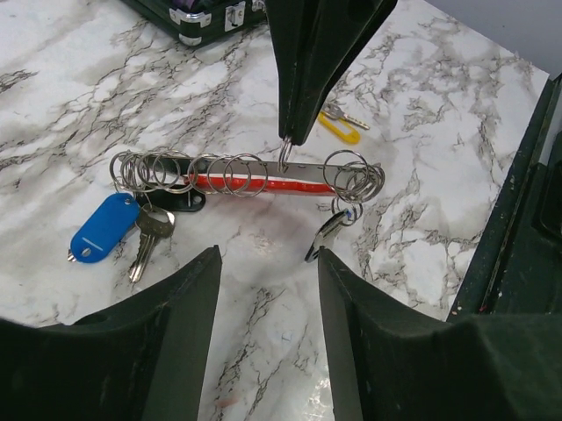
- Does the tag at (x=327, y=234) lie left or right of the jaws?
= right
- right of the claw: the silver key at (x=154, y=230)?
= No.
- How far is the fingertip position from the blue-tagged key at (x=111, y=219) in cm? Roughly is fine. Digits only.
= 12
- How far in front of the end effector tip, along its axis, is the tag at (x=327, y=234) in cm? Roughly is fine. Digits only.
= 8
